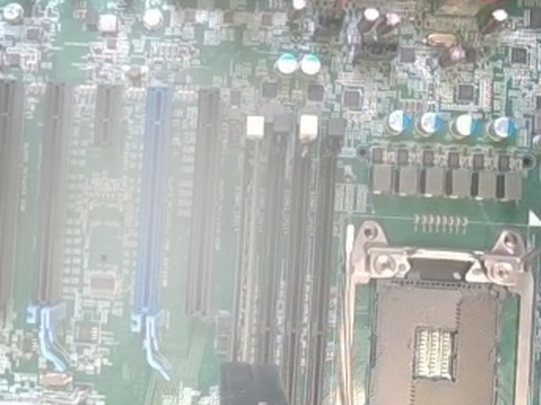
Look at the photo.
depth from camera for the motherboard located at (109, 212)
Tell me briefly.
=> The camera is 249 mm from the motherboard located at (109, 212).
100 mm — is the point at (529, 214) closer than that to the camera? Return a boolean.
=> False
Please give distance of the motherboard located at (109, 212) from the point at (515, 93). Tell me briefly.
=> Around 173 mm, point to point.
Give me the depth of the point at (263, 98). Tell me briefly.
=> I'd say 255 mm.
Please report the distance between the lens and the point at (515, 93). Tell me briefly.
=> Around 264 mm.
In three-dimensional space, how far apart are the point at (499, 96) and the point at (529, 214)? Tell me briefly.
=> It comes to 49 mm.
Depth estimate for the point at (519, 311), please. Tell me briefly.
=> About 259 mm.
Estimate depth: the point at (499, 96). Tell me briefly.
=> About 263 mm.
